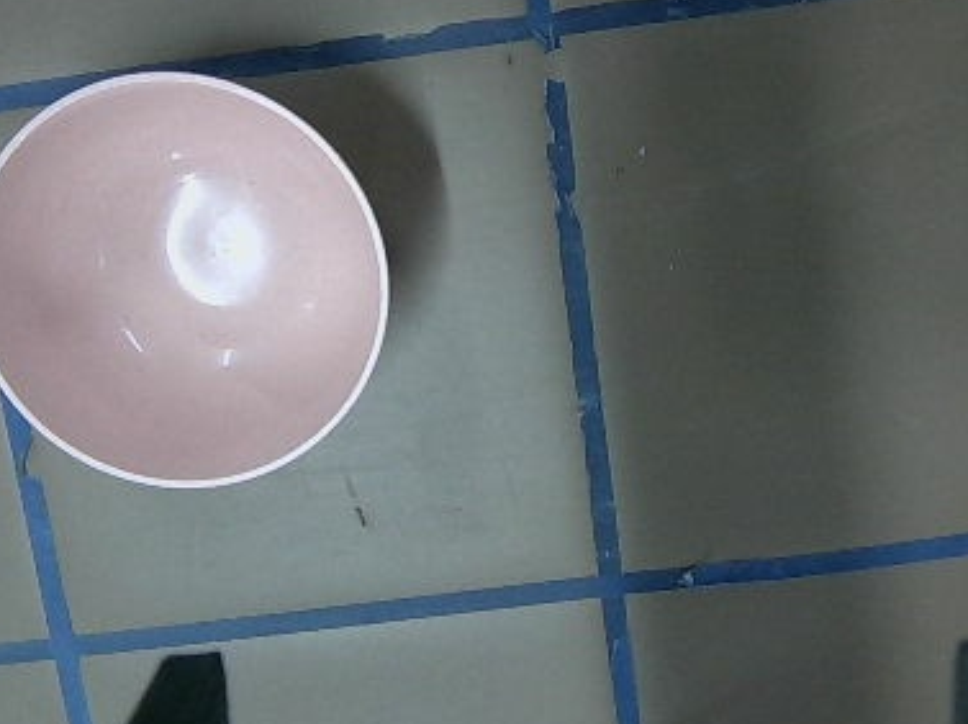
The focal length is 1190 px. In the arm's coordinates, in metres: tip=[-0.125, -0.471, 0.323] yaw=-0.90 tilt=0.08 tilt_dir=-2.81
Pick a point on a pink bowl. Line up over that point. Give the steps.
Pink bowl: pixel (178, 255)
Going straight down, the gripper lands at: (541, 251)
Gap right in the image ≈ -0.145 m
Gap up in the image ≈ 0.001 m
Image right, in the arm's axes = (cos(yaw), sin(yaw)) = (cos(-0.90), sin(-0.90)) = (0.622, -0.783)
Image up, in the arm's axes = (-sin(yaw), cos(yaw)) = (0.783, 0.622)
Move = gap right * image right + gap up * image up = -0.145 * (0.622, -0.783) + 0.001 * (0.783, 0.622) = (-0.089, 0.114) m
Goal = tip + move = (-0.125, -0.471) + (-0.089, 0.114) = (-0.214, -0.357) m
Distance to move = sqrt((-0.089)^2 + 0.114^2) = 0.145 m
Lined up to begin with (within 0.02 m)? 0.145 >= 0.02, so no
